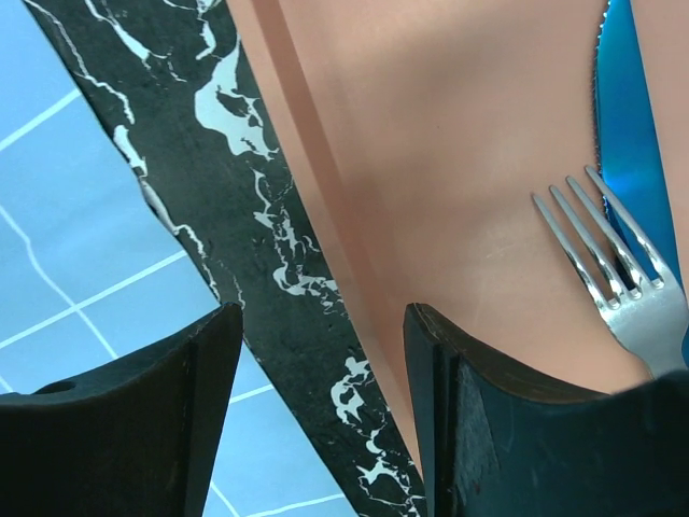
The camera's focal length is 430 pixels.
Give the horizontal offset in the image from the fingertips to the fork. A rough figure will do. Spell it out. right eleven centimetres
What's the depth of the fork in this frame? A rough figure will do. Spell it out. fourteen centimetres
